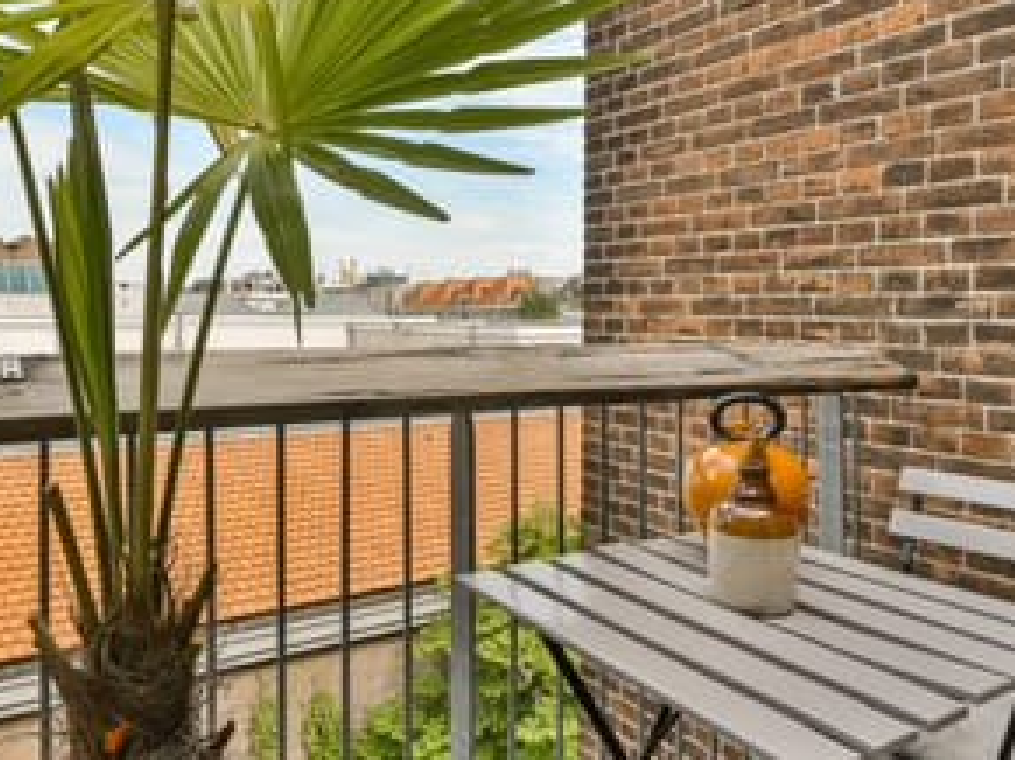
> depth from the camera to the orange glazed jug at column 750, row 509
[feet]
4.7 feet.
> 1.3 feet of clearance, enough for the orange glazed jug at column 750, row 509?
Yes.
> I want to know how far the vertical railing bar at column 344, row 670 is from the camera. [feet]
5.5 feet.
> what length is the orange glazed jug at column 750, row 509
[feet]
1.0 feet.
